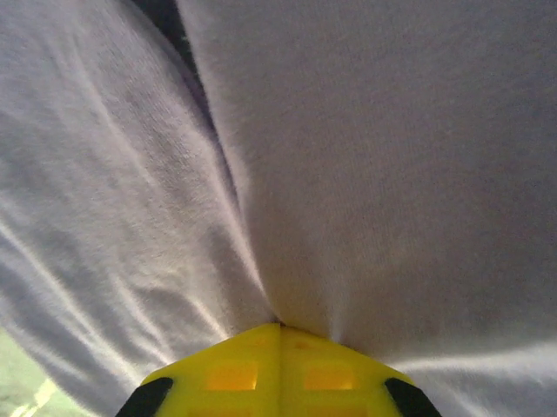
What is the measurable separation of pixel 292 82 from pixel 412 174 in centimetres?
2.8

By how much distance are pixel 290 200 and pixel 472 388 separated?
7.0cm

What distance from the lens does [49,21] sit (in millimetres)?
66

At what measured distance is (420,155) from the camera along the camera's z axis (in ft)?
0.205

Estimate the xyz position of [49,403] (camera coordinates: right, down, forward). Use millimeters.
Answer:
(-107, 90, 159)

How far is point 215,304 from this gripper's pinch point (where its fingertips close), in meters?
0.021

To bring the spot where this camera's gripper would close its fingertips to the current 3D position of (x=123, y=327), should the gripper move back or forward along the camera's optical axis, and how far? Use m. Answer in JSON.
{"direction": "forward", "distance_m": 0.020}

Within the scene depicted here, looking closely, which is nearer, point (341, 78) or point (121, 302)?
point (341, 78)

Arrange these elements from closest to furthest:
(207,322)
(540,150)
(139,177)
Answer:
(540,150) < (139,177) < (207,322)

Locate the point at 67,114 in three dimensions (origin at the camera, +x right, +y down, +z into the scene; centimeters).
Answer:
(-4.7, -2.2, 7.6)

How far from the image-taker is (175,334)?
0.109 meters

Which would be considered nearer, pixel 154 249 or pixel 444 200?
pixel 444 200

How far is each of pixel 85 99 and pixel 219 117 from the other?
1.21 inches

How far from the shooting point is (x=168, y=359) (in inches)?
4.59

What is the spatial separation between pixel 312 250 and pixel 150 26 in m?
0.056

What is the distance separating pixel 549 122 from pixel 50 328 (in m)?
0.156

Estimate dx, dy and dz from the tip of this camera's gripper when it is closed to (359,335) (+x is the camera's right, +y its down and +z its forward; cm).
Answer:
(2.0, -0.4, -0.5)

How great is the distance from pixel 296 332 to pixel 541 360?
0.185 ft

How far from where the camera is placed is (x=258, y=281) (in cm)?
8.9

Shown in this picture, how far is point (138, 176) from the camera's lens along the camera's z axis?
79mm

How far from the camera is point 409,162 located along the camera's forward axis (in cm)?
6.4

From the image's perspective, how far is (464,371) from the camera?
87 millimetres

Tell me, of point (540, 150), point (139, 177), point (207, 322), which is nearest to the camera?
point (540, 150)

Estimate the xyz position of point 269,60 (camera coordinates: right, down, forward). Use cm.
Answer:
(-0.2, -2.7, 6.1)

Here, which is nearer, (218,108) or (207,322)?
(218,108)

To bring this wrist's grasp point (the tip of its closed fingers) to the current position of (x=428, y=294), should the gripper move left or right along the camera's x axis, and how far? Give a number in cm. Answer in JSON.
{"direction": "right", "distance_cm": 3.4}

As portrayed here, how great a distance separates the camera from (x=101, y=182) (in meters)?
0.083
